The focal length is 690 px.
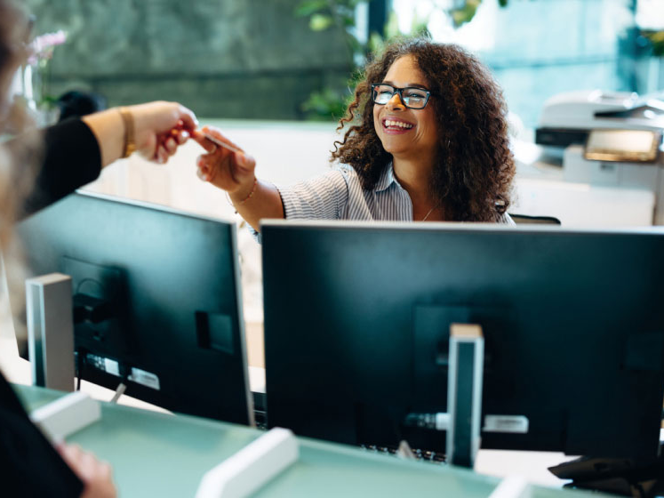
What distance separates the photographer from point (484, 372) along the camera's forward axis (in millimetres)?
1064

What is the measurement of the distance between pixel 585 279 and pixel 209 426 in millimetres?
650

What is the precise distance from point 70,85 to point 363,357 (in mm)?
4384

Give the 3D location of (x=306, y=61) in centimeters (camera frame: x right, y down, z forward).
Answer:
(-17, -123, 449)

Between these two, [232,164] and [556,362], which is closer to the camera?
[556,362]

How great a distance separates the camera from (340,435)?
3.71 feet

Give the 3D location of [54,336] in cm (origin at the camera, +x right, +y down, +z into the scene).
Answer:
(-51, 16, 125)

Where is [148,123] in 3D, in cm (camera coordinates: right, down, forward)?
(-33, -22, 121)

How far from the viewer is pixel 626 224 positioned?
2.68 m

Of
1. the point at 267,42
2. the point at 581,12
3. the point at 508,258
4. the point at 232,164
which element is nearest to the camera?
the point at 508,258

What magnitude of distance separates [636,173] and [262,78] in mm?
2683

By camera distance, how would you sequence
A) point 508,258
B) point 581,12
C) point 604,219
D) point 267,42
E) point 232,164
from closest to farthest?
1. point 508,258
2. point 232,164
3. point 604,219
4. point 581,12
5. point 267,42

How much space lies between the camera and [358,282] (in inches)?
41.5

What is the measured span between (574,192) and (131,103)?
328 cm

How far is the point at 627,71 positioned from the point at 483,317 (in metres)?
3.16

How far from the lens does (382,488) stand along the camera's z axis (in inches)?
39.2

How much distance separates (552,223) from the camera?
1.80 meters

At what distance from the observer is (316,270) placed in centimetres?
106

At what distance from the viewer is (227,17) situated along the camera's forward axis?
4.47 metres

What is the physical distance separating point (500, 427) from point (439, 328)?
0.20 m

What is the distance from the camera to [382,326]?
1061mm

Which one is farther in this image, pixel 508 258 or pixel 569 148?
pixel 569 148

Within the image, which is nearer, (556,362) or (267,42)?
(556,362)
